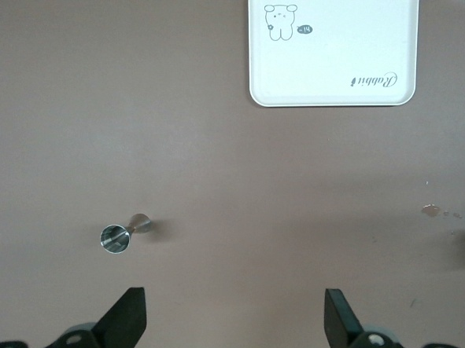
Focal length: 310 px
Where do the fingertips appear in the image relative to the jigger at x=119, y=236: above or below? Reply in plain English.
In the image, the fingertips are below the jigger at x=119, y=236.

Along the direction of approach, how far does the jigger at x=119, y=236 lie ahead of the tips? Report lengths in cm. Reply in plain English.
Along where the gripper points, the separation between its tips and the jigger at x=119, y=236 is 32.9 cm.

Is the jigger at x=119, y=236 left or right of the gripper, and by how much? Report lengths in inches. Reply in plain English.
Lining my fingers up with the jigger at x=119, y=236 takes a sideways move of 8.3 in to the left.

